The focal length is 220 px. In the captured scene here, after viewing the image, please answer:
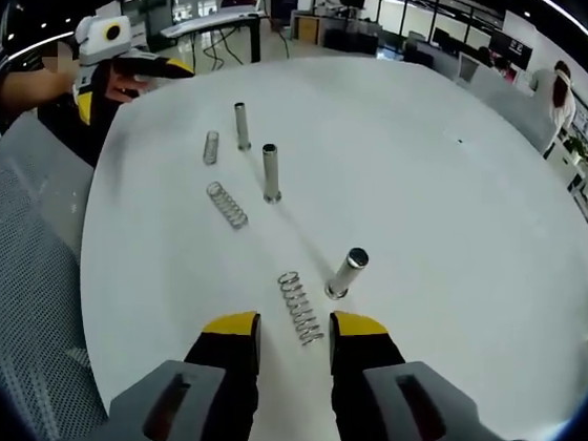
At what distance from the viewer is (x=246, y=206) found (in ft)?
0.650

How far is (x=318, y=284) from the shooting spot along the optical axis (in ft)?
0.517

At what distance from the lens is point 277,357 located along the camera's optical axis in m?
0.125

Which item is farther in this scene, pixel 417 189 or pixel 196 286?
pixel 417 189

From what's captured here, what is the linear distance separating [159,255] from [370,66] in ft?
2.350

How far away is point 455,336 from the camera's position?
128 mm

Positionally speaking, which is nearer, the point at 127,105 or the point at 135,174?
the point at 135,174

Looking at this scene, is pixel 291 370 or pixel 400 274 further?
pixel 400 274

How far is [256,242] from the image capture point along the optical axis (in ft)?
0.580

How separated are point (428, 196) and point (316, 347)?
195 mm

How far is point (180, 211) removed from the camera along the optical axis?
0.630ft

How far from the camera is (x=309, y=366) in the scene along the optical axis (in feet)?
0.401

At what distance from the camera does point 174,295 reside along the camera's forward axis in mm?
145

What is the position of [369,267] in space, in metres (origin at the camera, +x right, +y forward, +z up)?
(0.059, 0.166, -0.037)

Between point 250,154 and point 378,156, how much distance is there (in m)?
0.153

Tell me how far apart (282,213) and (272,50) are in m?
4.135

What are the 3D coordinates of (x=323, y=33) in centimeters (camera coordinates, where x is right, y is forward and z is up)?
(64.5, 329.6, 380.0)

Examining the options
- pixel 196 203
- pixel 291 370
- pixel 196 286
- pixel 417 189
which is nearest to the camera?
pixel 291 370

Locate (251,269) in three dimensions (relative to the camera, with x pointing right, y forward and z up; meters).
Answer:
(-0.032, 0.163, -0.037)

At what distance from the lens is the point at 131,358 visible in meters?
0.110

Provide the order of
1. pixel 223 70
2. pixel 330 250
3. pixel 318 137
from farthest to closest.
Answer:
pixel 223 70, pixel 318 137, pixel 330 250

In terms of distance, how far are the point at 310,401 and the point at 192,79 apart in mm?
629

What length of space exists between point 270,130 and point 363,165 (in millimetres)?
128
